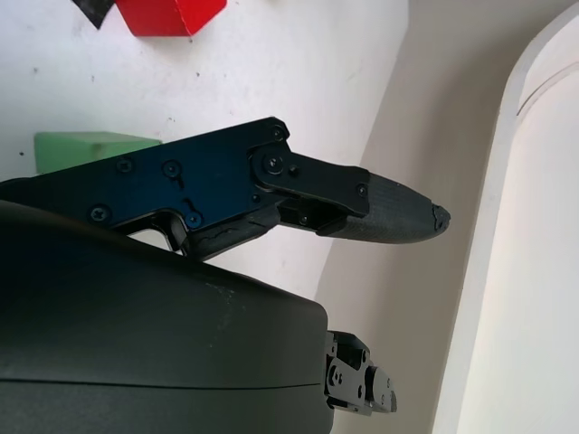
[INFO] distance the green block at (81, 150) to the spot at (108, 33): 91 mm.
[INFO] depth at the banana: Not in view.
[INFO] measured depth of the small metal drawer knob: Not in this picture.
